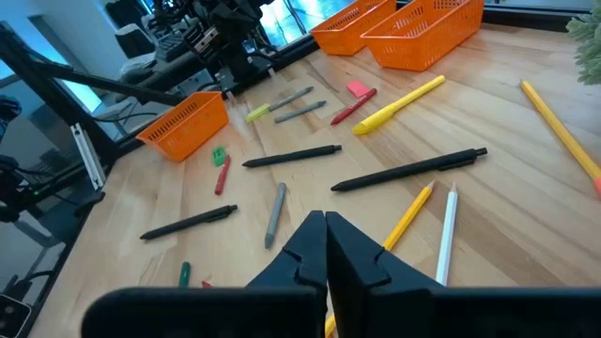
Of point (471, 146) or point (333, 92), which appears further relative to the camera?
point (333, 92)

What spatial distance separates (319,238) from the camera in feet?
0.270

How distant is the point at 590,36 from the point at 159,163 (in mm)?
599

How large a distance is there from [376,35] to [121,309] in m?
0.526

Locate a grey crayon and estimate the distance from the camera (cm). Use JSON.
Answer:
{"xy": [273, 215], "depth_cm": 32.0}

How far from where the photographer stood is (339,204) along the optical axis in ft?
0.984

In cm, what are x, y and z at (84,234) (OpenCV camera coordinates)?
(-34.3, 10.2, 48.5)

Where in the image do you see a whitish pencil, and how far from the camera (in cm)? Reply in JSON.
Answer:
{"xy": [447, 230], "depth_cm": 22.6}

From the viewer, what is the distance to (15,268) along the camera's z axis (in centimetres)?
44.1

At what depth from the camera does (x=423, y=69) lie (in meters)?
0.429

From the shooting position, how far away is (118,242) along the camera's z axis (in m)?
0.419

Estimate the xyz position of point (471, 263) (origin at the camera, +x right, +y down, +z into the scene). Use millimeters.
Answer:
(119, 63, 207)

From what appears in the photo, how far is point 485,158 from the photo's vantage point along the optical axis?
26.8cm

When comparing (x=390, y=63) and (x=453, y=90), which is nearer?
(x=453, y=90)

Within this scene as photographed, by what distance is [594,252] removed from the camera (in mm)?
182

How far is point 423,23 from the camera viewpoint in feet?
1.686

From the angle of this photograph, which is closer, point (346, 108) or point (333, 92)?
point (346, 108)

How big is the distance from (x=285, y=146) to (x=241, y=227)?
0.142m

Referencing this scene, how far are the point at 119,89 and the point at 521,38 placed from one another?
70.6cm
